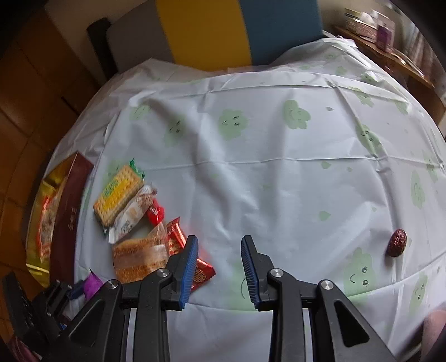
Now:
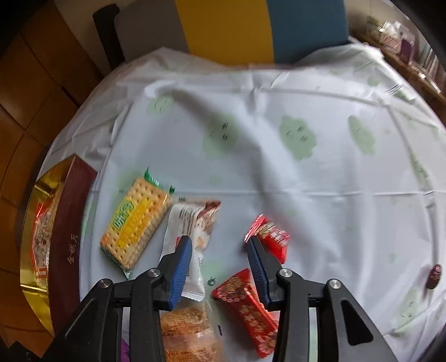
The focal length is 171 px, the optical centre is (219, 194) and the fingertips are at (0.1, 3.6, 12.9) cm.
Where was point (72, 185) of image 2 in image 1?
[75, 176]
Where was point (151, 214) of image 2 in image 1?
[127, 190]
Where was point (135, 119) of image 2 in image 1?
[121, 124]
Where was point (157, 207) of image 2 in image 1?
[131, 186]
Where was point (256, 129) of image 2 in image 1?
[200, 121]
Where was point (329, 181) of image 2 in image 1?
[252, 152]
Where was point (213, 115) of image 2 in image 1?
[172, 116]
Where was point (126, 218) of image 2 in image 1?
[112, 191]
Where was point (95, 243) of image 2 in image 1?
[88, 212]
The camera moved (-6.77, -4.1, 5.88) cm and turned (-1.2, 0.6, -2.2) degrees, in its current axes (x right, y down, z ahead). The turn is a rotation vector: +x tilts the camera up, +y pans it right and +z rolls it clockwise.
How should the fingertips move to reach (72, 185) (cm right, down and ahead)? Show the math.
Same point in image 1: (75, 176)
Lens distortion: too large to triangulate
Depth by eye ≈ 16.8 cm
Right of the camera ≈ -19.7 cm
Down from the camera ≈ -1.2 cm
From the fingertips = (right, down, depth) - fingertips = (-19.7, -1.2, 16.8) - (0.1, 3.6, 12.9) = (-19.8, -4.8, 3.9) cm
Is that point where the fingertips would close? no
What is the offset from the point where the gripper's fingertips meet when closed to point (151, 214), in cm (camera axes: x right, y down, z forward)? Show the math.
Same point in image 1: (127, 190)
Lens distortion: too large to triangulate
Depth by eye ≈ 14.5 cm
Right of the camera ≈ -6.1 cm
Down from the camera ≈ 1.8 cm
From the fingertips = (right, down, depth) - fingertips = (-6.1, 1.8, 14.5) - (0.1, 3.6, 12.9) = (-6.2, -1.8, 1.6) cm
Is that point where the fingertips would close? no
